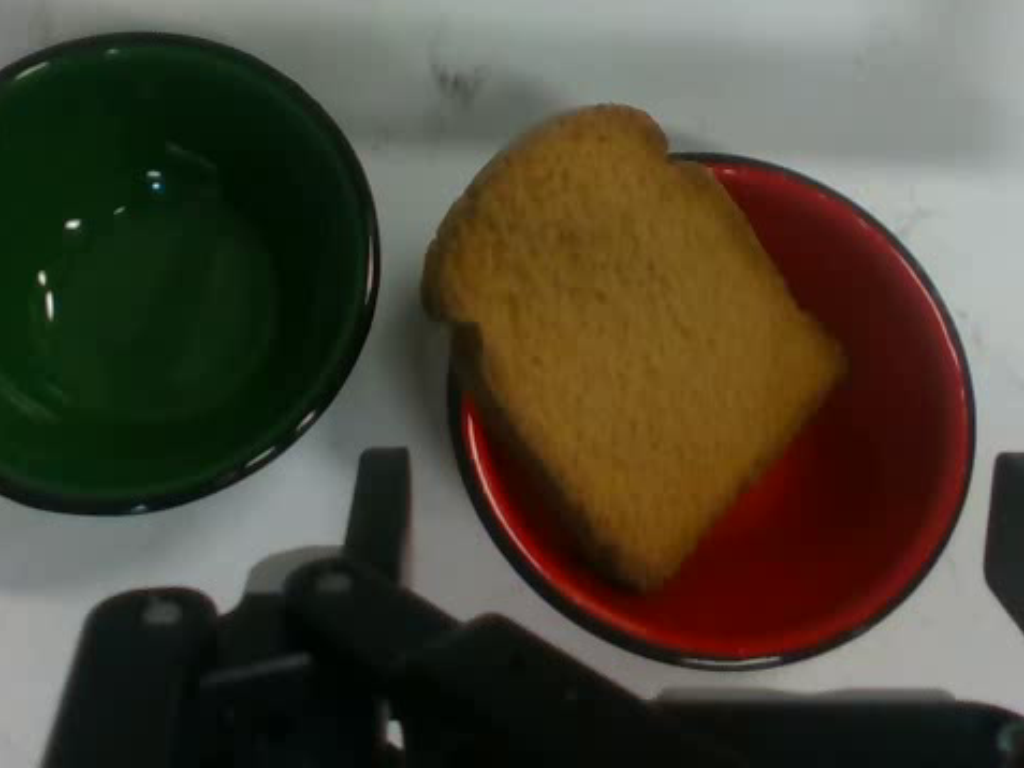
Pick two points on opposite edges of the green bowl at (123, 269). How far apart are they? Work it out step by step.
Real size ≈ 15.1 cm
Edge pixels: (124, 35), (124, 511)
Size in the image = 511 − 35 = 476 px
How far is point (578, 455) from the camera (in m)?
0.388
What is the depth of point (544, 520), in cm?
39.2
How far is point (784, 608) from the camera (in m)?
0.388
